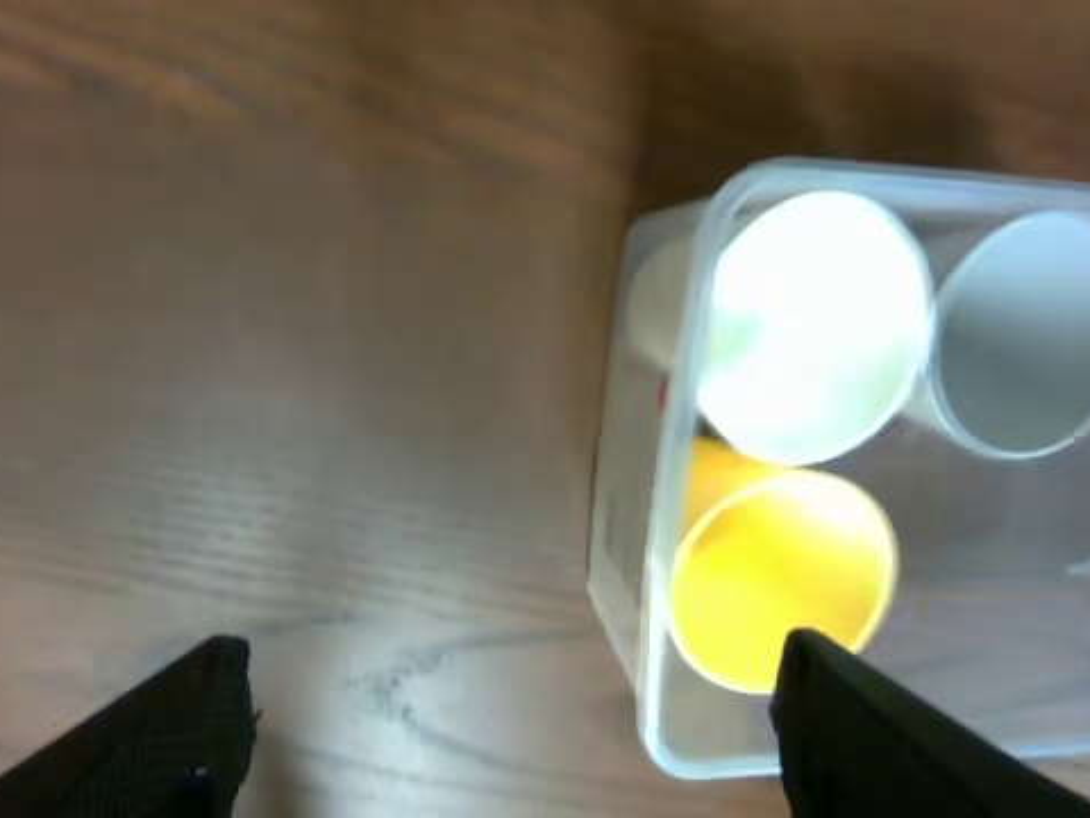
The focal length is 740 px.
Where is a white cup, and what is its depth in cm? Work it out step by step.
Position in the image: (1041, 348)
Opposite edges: (1037, 456), (1066, 212)
Apparent span = √((1066 - 1037)² + (456 - 212)²) = 246 px
True span ≈ 7.4 cm
Depth = focal length · true span / apparent span = 740 · 7.4 / 246 = 22.3 cm
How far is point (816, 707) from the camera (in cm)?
8.4
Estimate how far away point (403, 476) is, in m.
0.29
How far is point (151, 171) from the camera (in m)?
0.25
